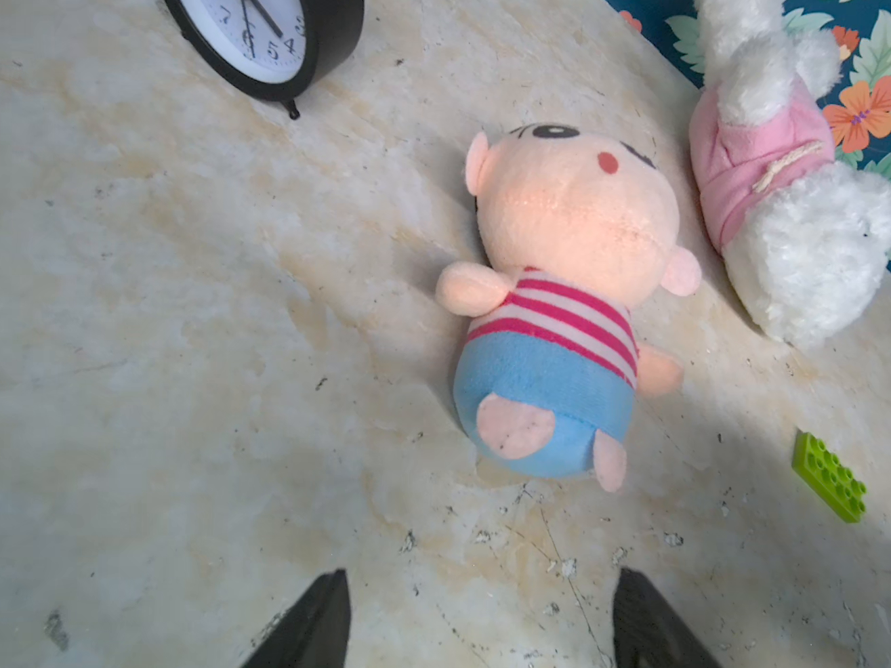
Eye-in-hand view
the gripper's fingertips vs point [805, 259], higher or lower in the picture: lower
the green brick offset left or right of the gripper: right by 241 mm
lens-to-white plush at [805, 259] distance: 298 mm
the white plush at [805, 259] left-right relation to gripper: right
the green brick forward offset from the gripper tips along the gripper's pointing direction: 195 mm
